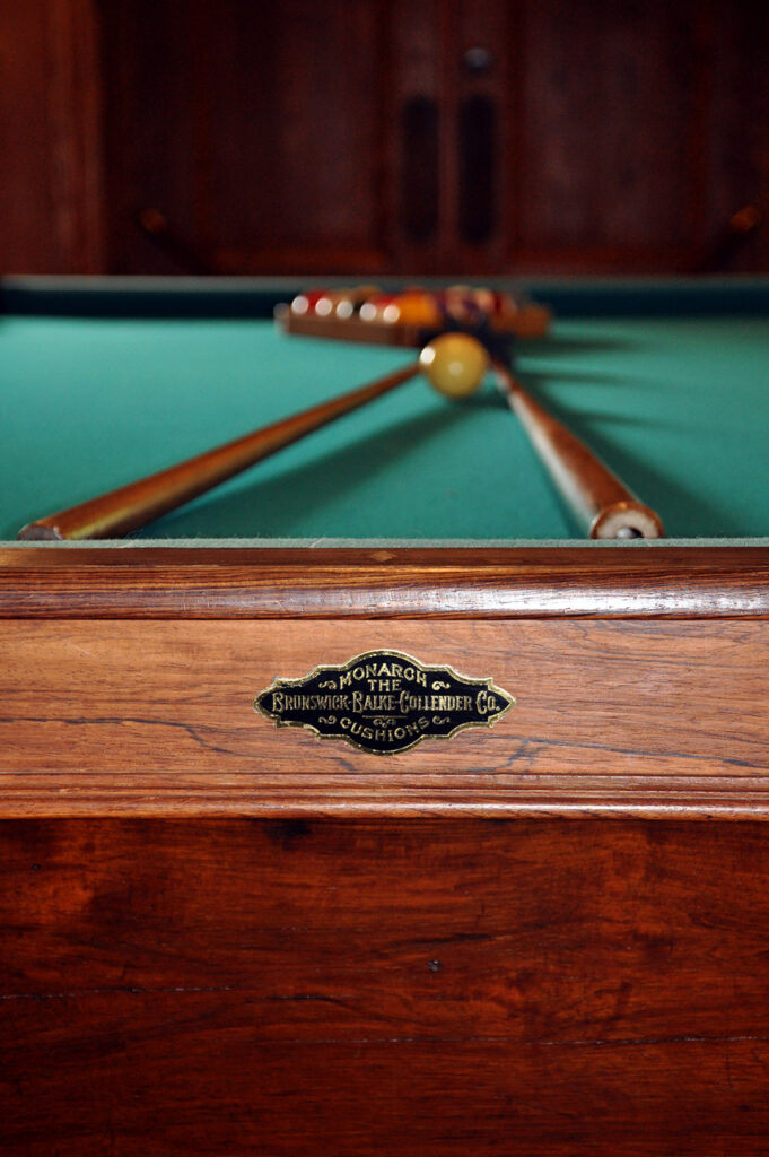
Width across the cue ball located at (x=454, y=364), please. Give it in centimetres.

5.7

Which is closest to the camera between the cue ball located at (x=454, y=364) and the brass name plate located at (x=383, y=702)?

brass name plate

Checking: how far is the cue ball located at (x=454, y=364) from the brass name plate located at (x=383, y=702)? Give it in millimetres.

663

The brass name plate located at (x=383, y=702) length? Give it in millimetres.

122

